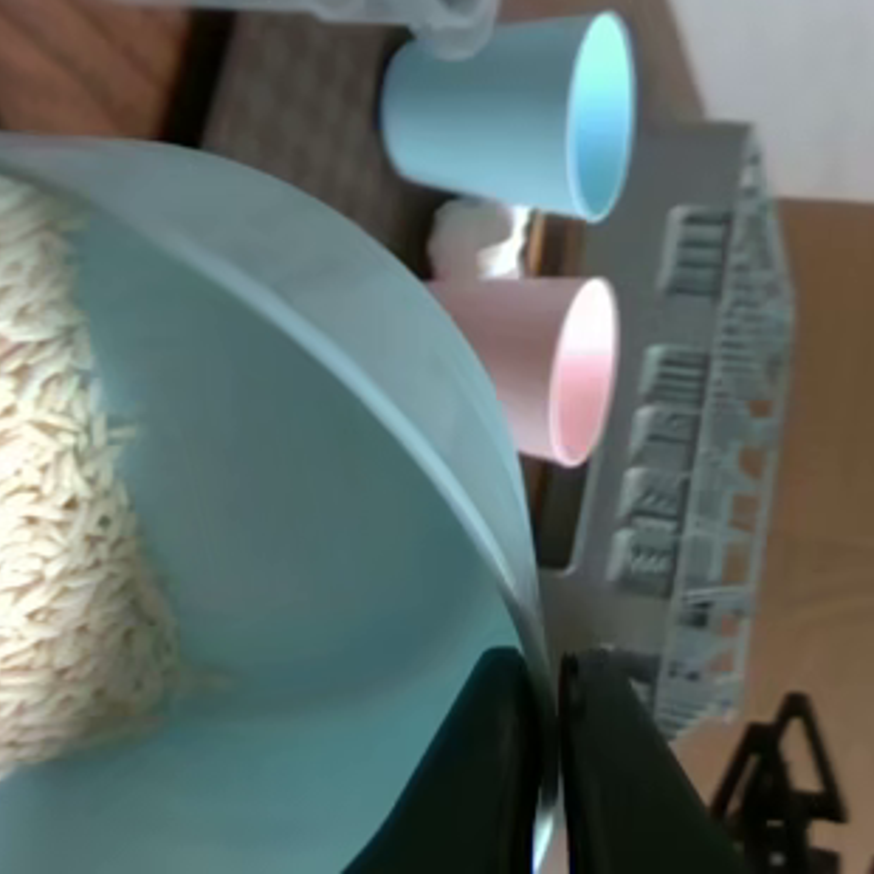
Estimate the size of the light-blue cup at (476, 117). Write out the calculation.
Real size ≈ 10.4 cm
Edge pixels: (382, 117), (635, 117)
Size in pixels = 635 − 382 = 253 px
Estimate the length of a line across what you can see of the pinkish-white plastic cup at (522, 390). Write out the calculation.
Real size ≈ 6.7 cm
Edge pixels: (522, 280), (522, 452)
Size in pixels = 452 − 280 = 172 px
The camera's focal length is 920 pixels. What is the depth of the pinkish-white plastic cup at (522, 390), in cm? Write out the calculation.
Distance = focal length × real size / size in pixels = 920 × 6.7 / 172 = 35.8 cm
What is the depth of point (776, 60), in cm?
81.9
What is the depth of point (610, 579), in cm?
56.7
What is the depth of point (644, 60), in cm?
70.6
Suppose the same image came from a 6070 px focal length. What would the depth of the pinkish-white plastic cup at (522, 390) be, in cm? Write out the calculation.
Distance = focal length × real size / size in pixels = 6070 × 6.7 / 172 = 236.4 cm
